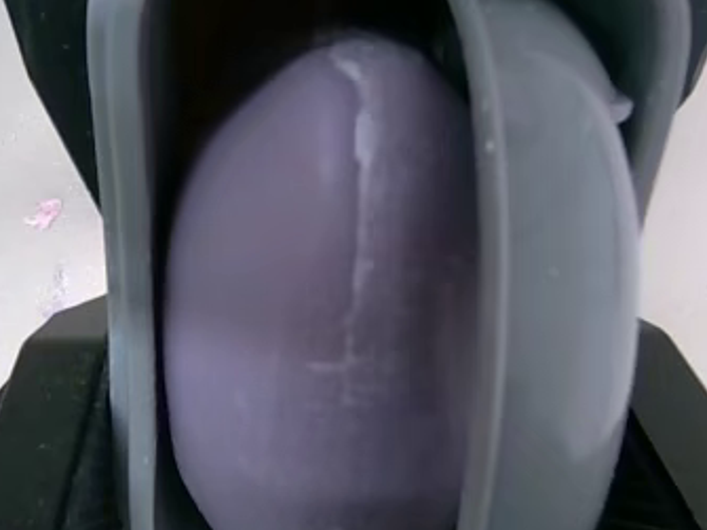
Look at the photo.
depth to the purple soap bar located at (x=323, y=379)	5.6 cm
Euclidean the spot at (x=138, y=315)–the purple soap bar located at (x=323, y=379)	1.6 cm
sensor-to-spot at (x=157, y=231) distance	6.2 cm
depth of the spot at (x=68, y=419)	6.1 cm
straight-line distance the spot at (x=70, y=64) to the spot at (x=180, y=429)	2.9 cm
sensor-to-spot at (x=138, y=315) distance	6.1 cm
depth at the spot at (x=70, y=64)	6.0 cm
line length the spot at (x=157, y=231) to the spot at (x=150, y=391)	1.2 cm
